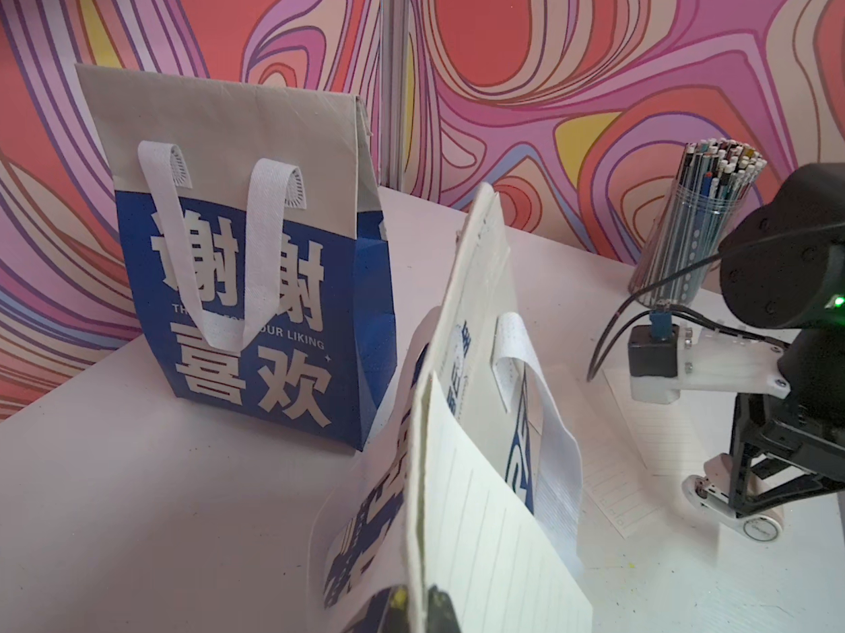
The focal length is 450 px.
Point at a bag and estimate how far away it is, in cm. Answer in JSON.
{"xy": [246, 196], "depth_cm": 30.8}
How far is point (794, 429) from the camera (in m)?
0.276
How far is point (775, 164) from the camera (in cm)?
59.0
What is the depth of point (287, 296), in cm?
34.1
